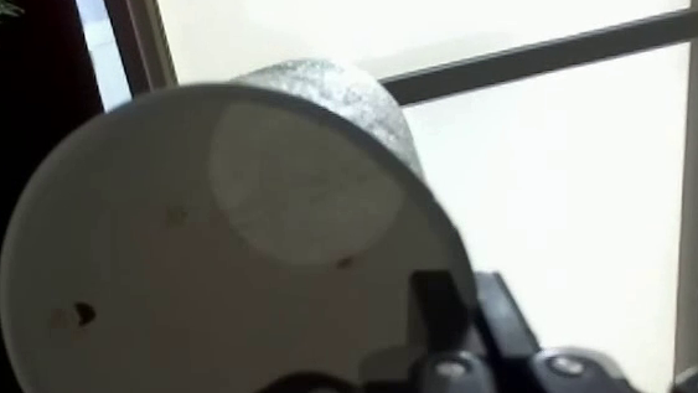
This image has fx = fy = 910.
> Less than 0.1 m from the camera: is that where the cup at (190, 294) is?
No.
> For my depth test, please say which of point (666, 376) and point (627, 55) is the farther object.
Point (666, 376).
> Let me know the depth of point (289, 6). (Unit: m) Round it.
1.4 m.
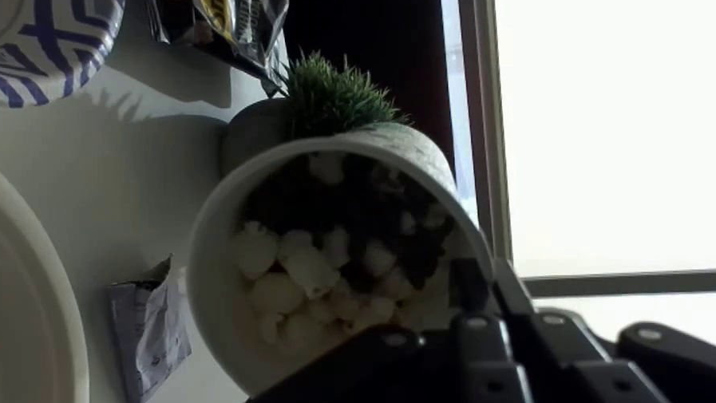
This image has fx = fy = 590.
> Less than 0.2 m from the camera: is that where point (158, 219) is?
No.
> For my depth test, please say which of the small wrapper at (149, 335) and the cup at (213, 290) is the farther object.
The small wrapper.
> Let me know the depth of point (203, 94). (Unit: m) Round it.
0.4 m.
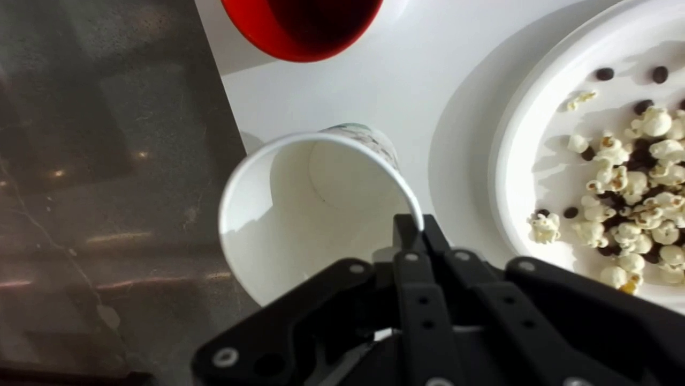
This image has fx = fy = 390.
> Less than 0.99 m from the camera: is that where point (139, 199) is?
No.
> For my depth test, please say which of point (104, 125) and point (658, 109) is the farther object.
Point (104, 125).
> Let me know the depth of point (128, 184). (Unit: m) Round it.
1.5 m.
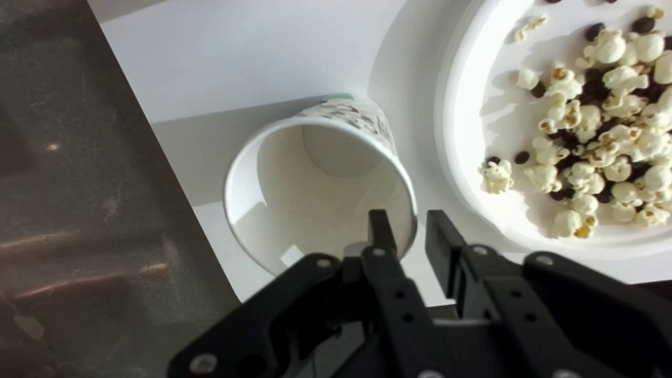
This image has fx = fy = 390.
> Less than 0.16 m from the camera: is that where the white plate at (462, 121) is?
No.
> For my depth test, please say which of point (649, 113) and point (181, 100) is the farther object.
Point (181, 100).
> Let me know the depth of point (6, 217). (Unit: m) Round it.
1.4 m.
